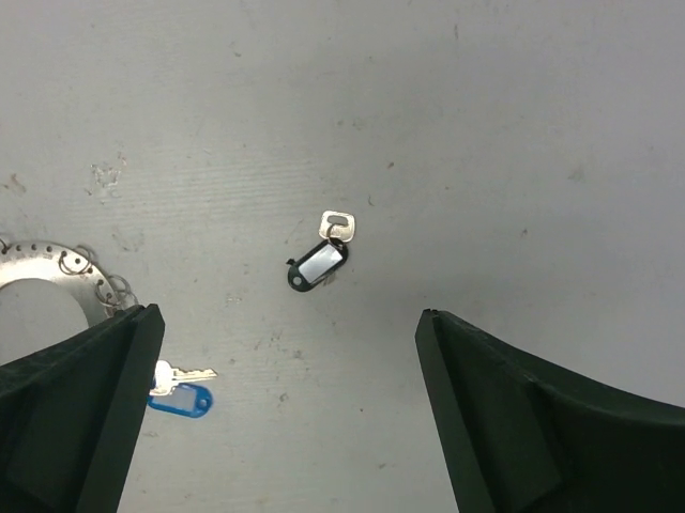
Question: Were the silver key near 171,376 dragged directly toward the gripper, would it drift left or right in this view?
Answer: Right.

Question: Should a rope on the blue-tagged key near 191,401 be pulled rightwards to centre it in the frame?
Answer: Yes.

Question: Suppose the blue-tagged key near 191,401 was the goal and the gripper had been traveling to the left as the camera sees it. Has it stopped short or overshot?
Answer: Stopped short.

